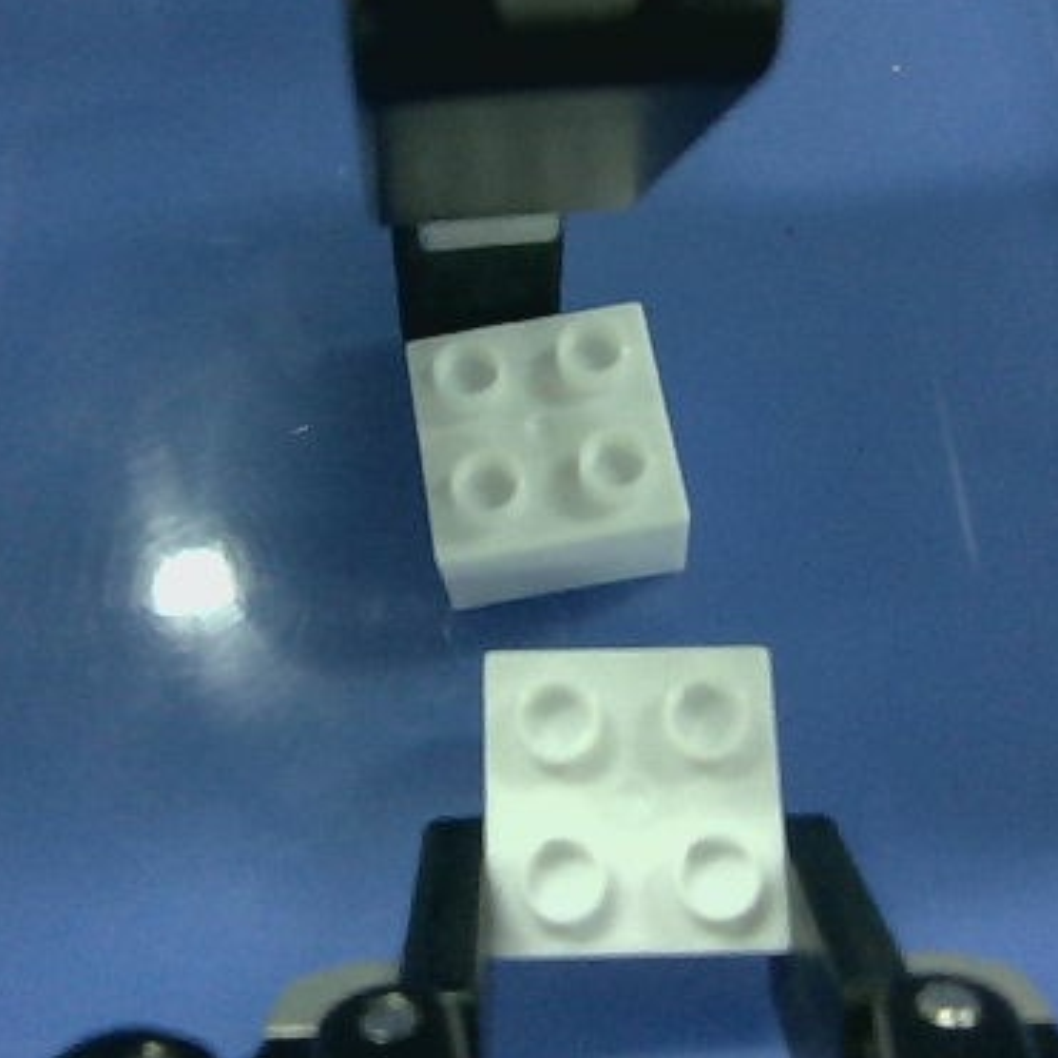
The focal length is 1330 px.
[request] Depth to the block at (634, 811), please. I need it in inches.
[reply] ~5.5 inches
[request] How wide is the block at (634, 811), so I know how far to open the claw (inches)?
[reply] ~1.2 inches
